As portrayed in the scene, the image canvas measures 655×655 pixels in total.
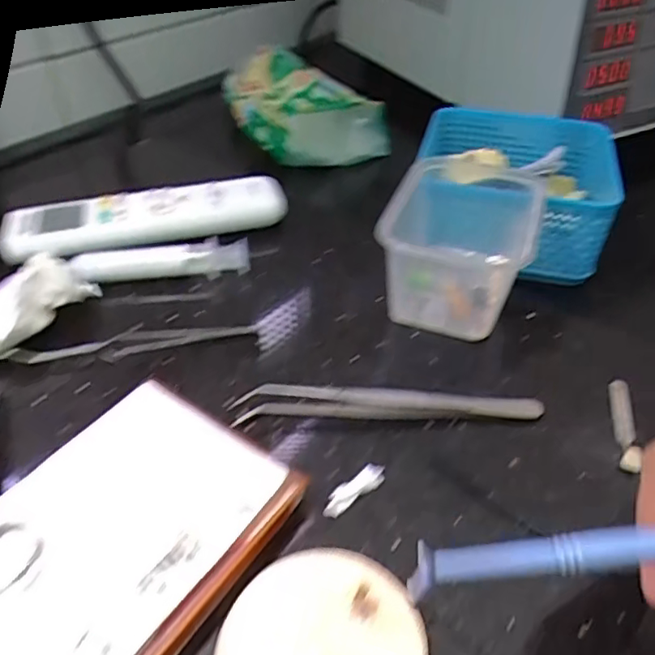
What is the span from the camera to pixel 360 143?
51.5cm

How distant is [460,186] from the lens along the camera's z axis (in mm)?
364

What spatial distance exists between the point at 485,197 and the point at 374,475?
20.1 centimetres

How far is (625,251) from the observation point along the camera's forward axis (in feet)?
2.10

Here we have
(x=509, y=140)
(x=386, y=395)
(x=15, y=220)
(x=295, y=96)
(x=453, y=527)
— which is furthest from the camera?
(x=295, y=96)

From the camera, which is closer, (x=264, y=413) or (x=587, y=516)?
(x=587, y=516)

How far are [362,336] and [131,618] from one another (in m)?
0.18

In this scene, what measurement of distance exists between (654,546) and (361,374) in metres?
0.18

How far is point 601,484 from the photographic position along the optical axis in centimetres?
25.1

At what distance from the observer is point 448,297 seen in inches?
13.09

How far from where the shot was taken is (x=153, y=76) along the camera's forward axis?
0.94 m

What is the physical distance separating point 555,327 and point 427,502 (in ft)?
0.47

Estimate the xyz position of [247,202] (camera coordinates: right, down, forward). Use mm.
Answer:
(-56, -87, 398)

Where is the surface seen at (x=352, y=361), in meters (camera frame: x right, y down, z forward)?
(0.013, 0.018, 0.308)

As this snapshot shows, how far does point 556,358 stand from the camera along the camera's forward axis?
0.31 m

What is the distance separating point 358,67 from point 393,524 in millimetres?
629

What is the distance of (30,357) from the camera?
0.982ft

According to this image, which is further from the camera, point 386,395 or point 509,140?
point 509,140

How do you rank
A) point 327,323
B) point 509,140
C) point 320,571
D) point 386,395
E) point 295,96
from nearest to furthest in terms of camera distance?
point 320,571 → point 386,395 → point 327,323 → point 509,140 → point 295,96

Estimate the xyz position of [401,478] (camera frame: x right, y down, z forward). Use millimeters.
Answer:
(33, 67, 253)

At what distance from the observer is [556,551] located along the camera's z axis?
135 millimetres

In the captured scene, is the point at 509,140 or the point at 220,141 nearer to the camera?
the point at 509,140

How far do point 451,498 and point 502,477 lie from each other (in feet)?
0.09
